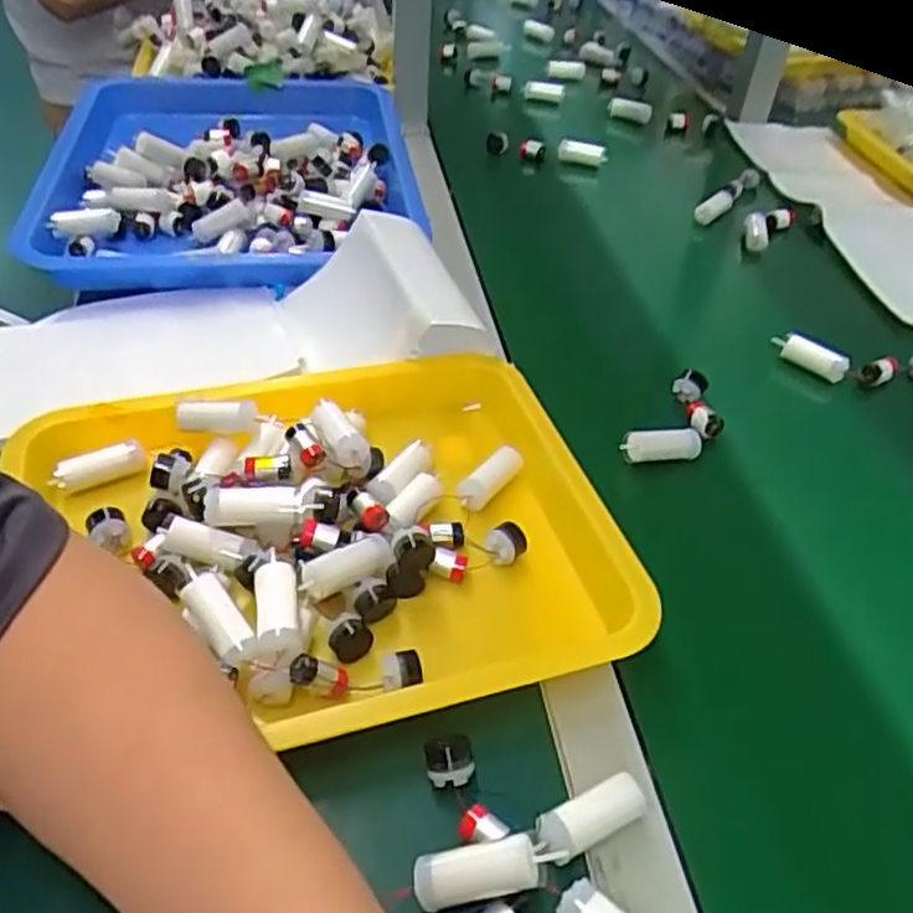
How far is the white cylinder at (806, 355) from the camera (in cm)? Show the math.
Endpoints: (771, 338), (846, 375)
Actual size ≈ 6.6 cm
Apparent size = sqrt((846 - 771)^2 + (375 - 338)^2) = 84 px
Focal length ≈ 800 px
Depth = focal length * actual size / apparent size = 800 * 6.6 / 84 = 62.9 cm
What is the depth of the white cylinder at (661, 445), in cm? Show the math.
Endpoints: (619, 447), (702, 443)
Actual size ≈ 5.7 cm
Apparent size = sqrt((702 - 619)^2 + (447 - 443)^2) = 83 px
Depth = focal length * actual size / apparent size = 800 * 5.7 / 83 = 54.9 cm
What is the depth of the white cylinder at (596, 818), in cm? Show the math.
Endpoints: (535, 848), (641, 791)
Actual size ≈ 5.4 cm
Apparent size = sqrt((641 - 535)^2 + (848 - 791)^2) = 120 px
Depth = focal length * actual size / apparent size = 800 * 5.4 / 120 = 36.0 cm
